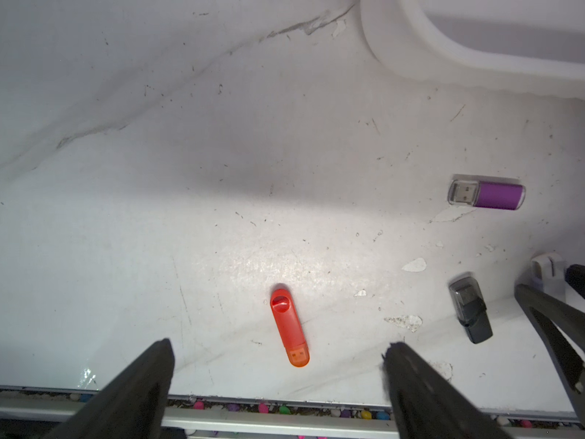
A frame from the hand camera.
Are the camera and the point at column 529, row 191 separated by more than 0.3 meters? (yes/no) no
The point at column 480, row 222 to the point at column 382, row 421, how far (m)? 0.190 meters
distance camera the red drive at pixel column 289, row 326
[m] 0.191 meters
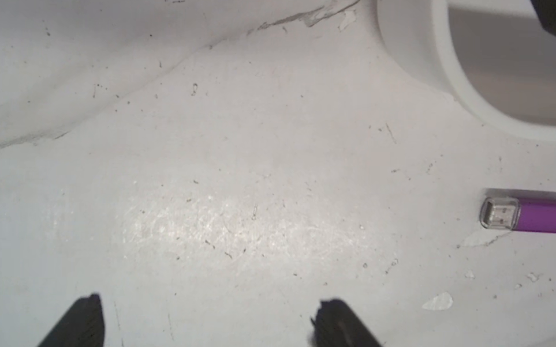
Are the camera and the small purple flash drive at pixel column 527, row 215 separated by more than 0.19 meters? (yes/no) yes
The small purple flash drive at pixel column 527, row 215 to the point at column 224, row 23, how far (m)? 0.192 meters
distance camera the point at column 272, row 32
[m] 0.184 meters
